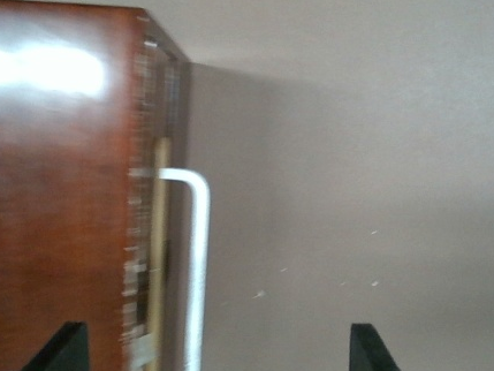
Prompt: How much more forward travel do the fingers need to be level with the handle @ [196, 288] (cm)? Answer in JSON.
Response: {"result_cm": 15.0}

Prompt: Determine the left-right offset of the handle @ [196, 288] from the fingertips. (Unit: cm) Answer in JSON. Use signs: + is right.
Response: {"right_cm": -2.6}

